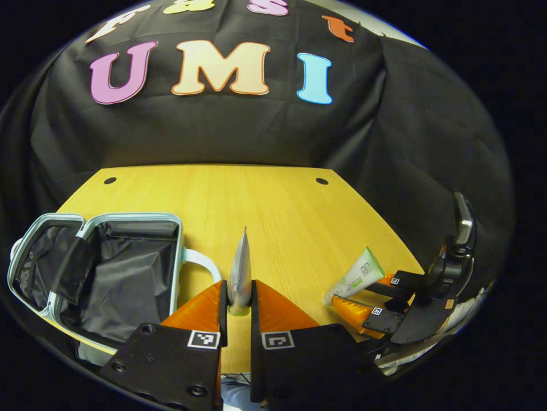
In three-dimensional space, how far apart are the open suitcase near (106, 268) and point (352, 298)?
Answer:
The distance is about 504 mm.
Q: distance between point (236, 113) and point (144, 146)?
Answer:
Approximately 388 mm.
For the log: distance between point (180, 239) and point (194, 132)?
Answer:
Looks like 506 mm.
